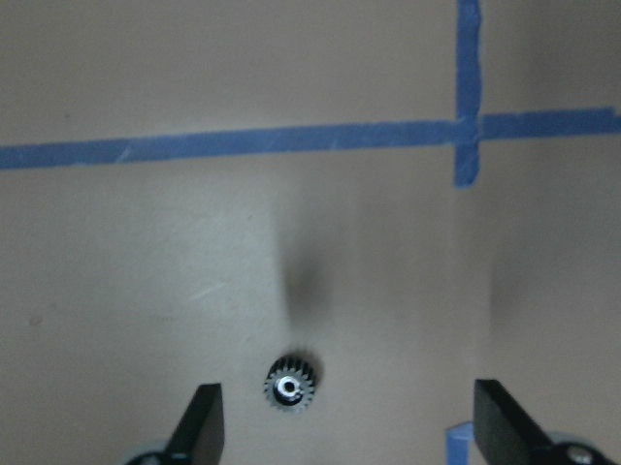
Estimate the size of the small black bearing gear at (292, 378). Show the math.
True size ~ 2.2 cm
Edges: (281, 408), (301, 359)
Apparent size = sqrt((301 - 281)**2 + (408 - 359)**2) = 53 px
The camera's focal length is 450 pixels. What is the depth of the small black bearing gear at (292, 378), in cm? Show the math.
Depth = focal length * true size / apparent size = 450 * 2.2 / 53 = 18.7 cm
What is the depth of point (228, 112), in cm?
18.3
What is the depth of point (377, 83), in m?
0.176
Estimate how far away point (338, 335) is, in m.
0.194
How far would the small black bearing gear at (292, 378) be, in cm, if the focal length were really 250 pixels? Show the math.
Depth = focal length * true size / apparent size = 250 * 2.2 / 53 = 10.4 cm
